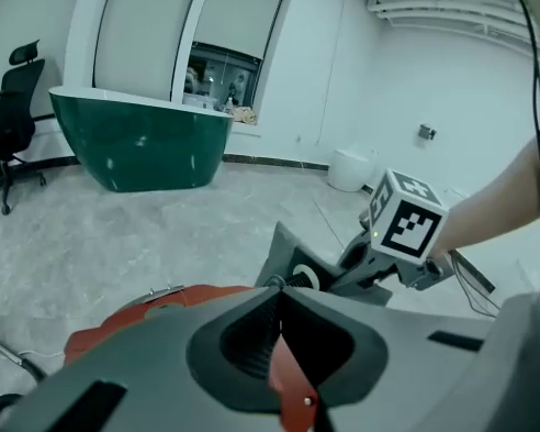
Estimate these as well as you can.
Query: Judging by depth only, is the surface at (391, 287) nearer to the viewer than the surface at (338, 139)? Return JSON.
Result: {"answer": true}
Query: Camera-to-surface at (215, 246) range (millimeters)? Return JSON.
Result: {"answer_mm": 776}
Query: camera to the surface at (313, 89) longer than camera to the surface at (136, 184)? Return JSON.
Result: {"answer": true}
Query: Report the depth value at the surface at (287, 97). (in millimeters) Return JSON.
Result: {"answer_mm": 1556}
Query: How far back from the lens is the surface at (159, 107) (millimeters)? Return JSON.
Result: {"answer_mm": 663}
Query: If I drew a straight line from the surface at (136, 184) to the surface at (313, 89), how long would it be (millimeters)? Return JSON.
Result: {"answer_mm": 1987}
